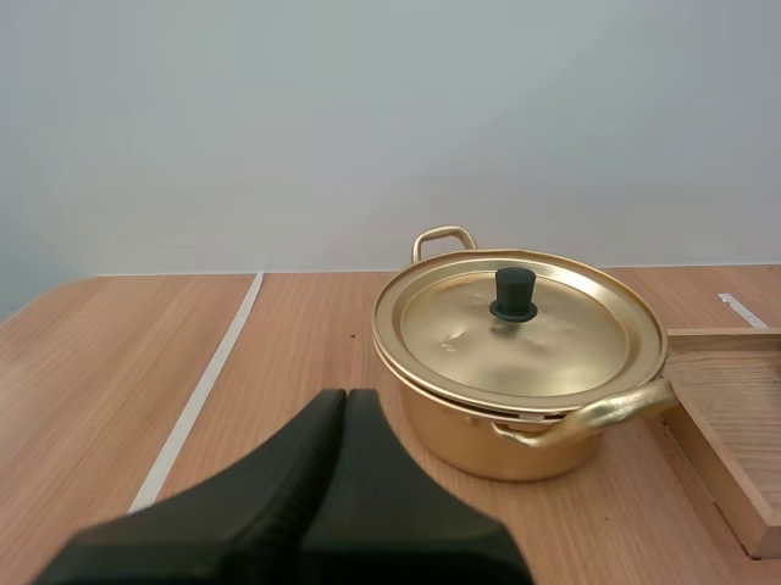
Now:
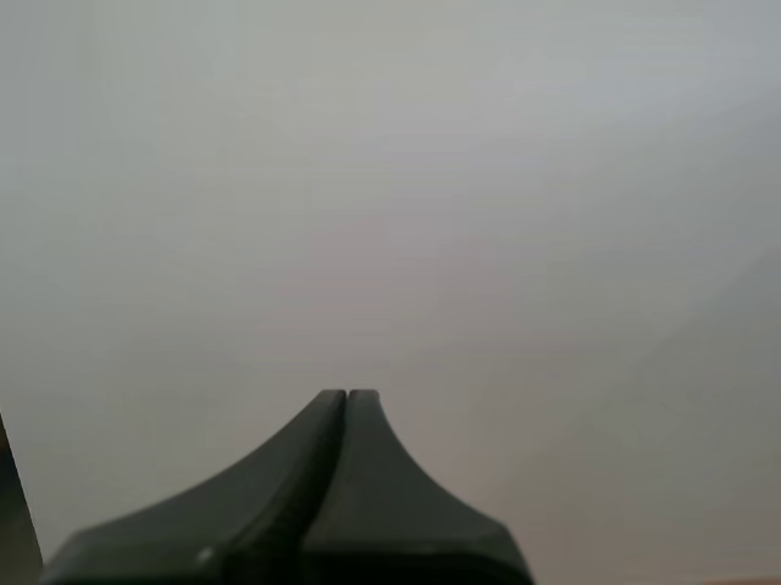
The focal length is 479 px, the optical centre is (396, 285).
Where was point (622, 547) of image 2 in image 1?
[649, 211]
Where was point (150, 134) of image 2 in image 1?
out of view
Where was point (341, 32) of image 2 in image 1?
out of view
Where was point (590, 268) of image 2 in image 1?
out of view
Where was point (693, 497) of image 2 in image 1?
[759, 150]
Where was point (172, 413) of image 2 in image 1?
out of view
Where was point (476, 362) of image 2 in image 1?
out of view
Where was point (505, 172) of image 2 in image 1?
out of view
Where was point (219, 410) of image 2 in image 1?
out of view
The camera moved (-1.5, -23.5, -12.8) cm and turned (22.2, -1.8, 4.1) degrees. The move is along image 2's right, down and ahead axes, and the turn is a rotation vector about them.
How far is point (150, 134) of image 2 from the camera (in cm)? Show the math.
Same point in image 1: out of view, so can't triangulate
Depth ≈ 51.2 cm
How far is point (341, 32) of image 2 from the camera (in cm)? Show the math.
Same point in image 1: out of view, so can't triangulate
Depth ≈ 49.2 cm
